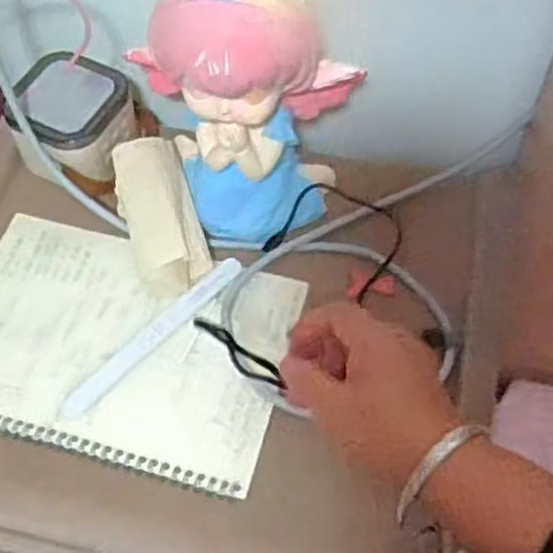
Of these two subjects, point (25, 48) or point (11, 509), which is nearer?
point (11, 509)

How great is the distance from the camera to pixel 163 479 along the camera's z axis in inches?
20.61

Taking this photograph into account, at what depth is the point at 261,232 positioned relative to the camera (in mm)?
612

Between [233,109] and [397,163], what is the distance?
0.636ft

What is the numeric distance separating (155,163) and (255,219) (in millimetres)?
89

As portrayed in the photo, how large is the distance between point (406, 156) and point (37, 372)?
345 mm

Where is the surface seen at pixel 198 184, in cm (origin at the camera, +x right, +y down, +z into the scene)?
(-6.2, -7.3, 61.5)

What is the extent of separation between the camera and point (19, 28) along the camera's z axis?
63.5 cm

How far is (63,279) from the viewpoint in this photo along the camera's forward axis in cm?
60.1

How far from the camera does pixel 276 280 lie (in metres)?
0.594

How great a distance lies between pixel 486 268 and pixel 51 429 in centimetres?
33.3

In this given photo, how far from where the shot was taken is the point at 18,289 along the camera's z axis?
596mm

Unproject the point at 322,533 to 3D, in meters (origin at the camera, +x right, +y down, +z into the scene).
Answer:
(0.030, 0.168, 0.510)

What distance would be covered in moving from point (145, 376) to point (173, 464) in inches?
2.62

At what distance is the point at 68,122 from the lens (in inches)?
23.66

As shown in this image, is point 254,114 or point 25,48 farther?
point 25,48

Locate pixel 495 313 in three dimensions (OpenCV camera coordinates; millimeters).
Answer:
(157, 26, 557)

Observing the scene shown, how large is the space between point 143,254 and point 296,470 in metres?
0.194

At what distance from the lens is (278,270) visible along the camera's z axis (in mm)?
606

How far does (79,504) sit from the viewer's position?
54.9 cm
